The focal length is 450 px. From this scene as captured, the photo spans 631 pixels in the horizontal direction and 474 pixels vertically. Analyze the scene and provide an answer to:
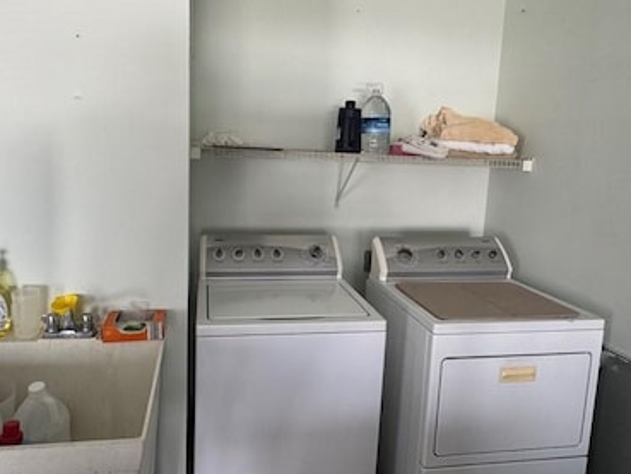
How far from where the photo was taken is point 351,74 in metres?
2.16

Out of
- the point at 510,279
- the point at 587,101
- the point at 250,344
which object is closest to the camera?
the point at 250,344

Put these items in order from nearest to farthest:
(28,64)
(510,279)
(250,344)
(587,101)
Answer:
(28,64)
(250,344)
(587,101)
(510,279)

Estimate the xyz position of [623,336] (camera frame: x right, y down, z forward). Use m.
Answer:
(1.09, 0.34, 1.76)

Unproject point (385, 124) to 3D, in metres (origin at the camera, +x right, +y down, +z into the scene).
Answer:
(0.30, -0.51, 1.99)

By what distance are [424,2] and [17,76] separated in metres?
1.86

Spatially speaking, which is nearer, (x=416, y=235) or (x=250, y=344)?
(x=250, y=344)

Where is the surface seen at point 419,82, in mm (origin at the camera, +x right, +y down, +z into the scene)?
(510, -789, 2264)

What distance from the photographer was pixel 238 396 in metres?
1.47

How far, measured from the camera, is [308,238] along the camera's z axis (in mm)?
2033

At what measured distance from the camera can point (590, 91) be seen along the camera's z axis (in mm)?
1836

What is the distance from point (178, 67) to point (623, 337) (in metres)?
1.80

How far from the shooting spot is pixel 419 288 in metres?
1.95

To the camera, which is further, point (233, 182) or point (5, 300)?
point (233, 182)

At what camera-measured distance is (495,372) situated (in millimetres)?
1624

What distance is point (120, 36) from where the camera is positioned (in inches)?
47.1

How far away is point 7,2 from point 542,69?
82.5 inches

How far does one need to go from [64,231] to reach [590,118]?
1.97 m

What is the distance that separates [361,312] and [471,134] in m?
0.99

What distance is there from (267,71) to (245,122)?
10.4 inches

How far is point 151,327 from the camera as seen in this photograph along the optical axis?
1.26 meters

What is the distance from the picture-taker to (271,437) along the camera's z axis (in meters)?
1.53
